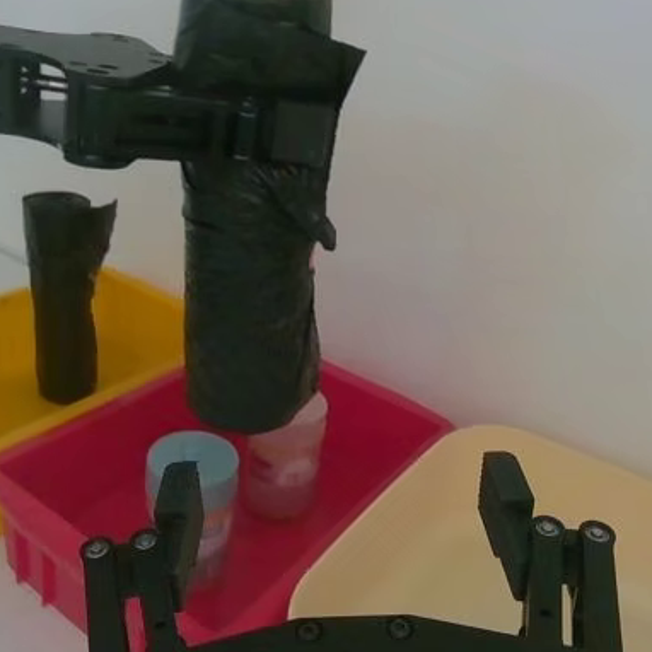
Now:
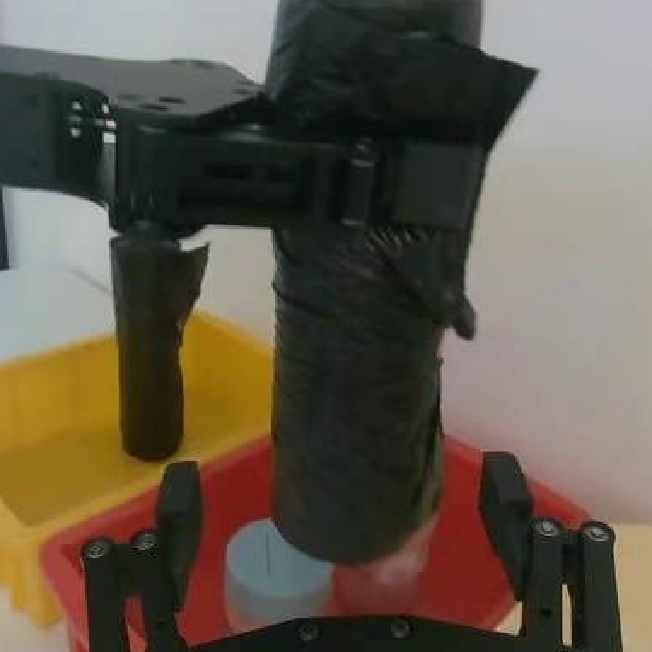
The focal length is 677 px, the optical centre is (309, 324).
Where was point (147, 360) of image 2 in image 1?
[62, 309]
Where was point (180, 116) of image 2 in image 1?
[117, 78]
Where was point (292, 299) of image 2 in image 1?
[198, 221]
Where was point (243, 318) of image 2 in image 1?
[145, 274]
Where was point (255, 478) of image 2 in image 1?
[167, 407]
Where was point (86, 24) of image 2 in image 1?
out of view
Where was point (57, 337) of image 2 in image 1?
out of view
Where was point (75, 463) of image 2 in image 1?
out of view
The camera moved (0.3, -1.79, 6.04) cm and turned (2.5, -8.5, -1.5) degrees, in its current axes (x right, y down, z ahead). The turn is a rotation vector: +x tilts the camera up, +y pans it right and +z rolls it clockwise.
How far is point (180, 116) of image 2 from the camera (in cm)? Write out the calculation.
Match in image 1: (117, 78)
Lens distortion: small
With the camera's turn undone = (117, 78) rotated by (-2.5, 8.5, 1.5) degrees = (230, 114)
Shift in x = 230 - 180 = 50 px
Pixels from centre = 230 - 309 = -79 px
Depth = (focal length × move right - pixels from centre × move ahead) / shift = (677 × 0.3 - (-79) × 6.04) / 50 = (203.1 - (-477.16)) / 50 = 680.26 / 50 = 13.6 cm
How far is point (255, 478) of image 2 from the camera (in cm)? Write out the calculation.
Match in image 1: (167, 407)
Lens distortion: small
With the camera's turn undone = (167, 407) rotated by (-2.5, 8.5, 1.5) degrees = (266, 433)
Shift in y = 433 - 478 = -45 px
Pixels from centre = 433 - 324 = 109 px
Depth = (focal length × move down - pixels from centre × move ahead) / shift = (677 × (-1.79) - 109 × 6.04) / (-45) = (-1211.83 - 658.36) / (-45) = -1870.19 / (-45) = 41.6 cm
